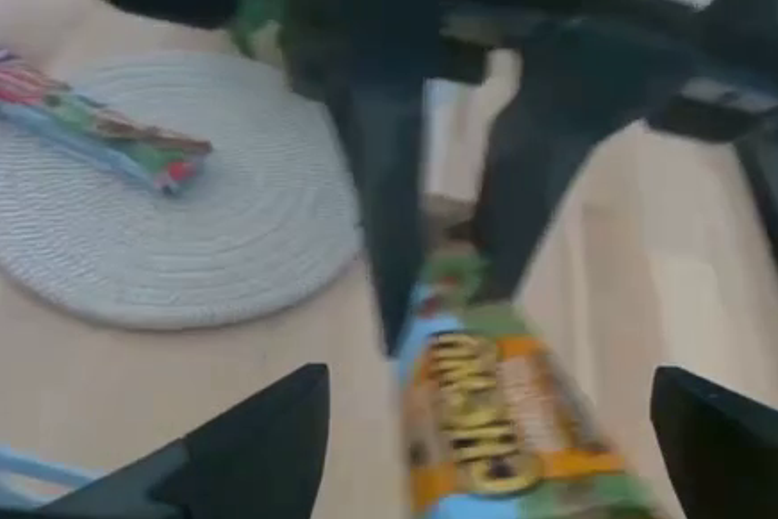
The round woven disc sideways from the fingers: how far?
Answer: 142 millimetres left.
The red bar: nearer than 400 millimetres to the end effector's fingertips?
Answer: Yes.
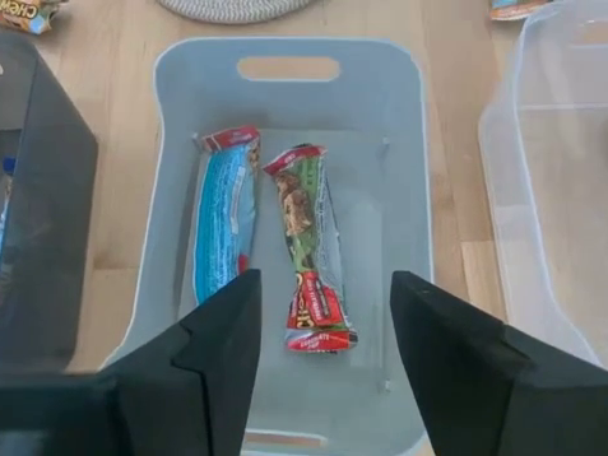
The light grey bin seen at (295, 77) sideways from the fingers: how far?
Answer: 6 millimetres left.
The green-red bar seen at (307, 249): nearer than 160 millimetres to the end effector's fingertips?
Answer: Yes.
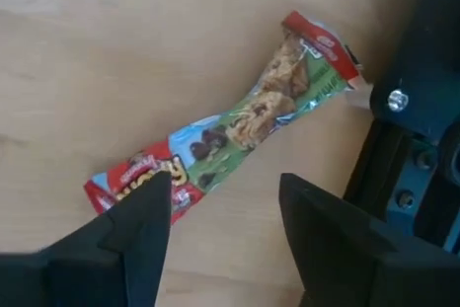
The frame rail seen at (405, 198) sideways from the fingers: how far?
Answer: 79 millimetres right.
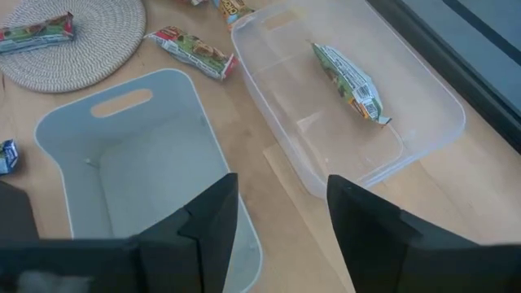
The bins seen at (155, 155) sideways from the fingers: how far?
Answer: 126 millimetres left.
